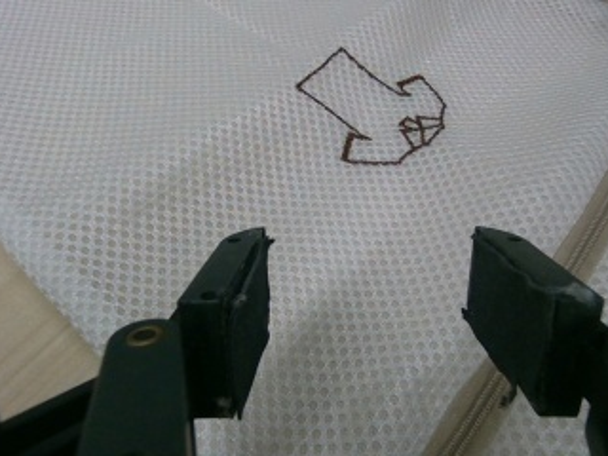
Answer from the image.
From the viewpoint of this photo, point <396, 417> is 12.9 centimetres away.
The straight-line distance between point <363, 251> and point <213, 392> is 9.6 centimetres.
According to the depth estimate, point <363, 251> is 15.9 centimetres from the camera.
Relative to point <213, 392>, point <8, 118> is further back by 11.6 centimetres.
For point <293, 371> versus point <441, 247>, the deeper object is point <441, 247>.
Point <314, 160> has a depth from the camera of 18.2 centimetres.
